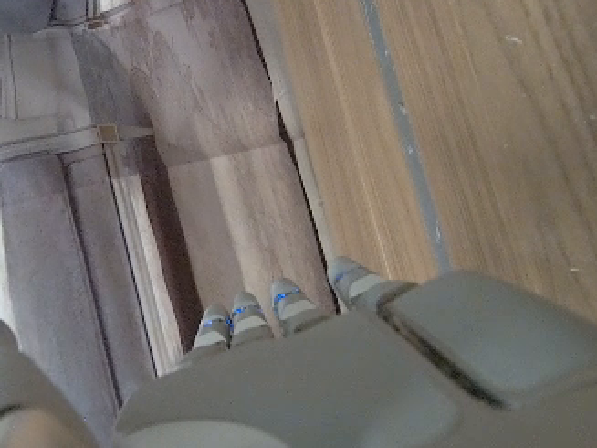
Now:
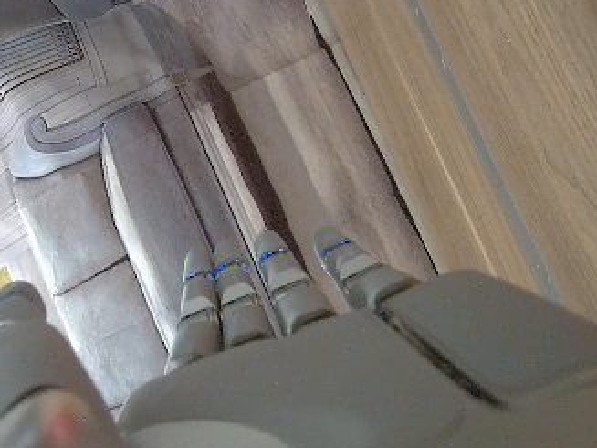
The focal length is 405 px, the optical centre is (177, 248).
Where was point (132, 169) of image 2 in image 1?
[24, 234]
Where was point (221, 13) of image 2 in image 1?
[175, 70]
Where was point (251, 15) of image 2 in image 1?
[208, 81]
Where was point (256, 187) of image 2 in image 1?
[178, 292]
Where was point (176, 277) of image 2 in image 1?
hidden
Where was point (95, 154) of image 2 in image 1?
out of view
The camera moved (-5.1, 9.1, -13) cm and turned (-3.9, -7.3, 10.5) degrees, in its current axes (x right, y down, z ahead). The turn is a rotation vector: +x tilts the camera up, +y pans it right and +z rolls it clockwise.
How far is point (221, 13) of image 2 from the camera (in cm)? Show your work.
Same point in image 1: (175, 70)
Lens distortion: small, but non-square pixels can throw off triangulation
Depth by eye ≈ 65.7 cm
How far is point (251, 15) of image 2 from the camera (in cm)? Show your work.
Same point in image 1: (208, 81)
Lens distortion: small, but non-square pixels can throw off triangulation
Depth by eye ≈ 64.2 cm
